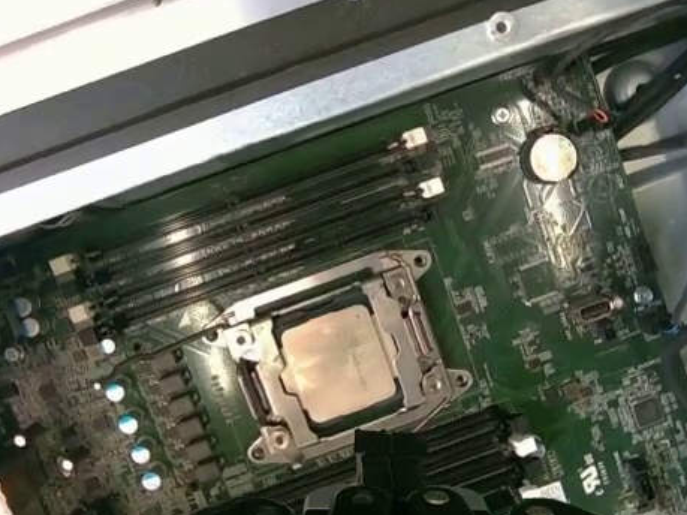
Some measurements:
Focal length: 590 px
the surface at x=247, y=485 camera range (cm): 26.7
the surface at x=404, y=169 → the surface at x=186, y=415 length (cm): 14.1
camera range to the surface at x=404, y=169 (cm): 24.0
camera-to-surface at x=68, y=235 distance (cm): 25.0
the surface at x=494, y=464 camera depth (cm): 26.2
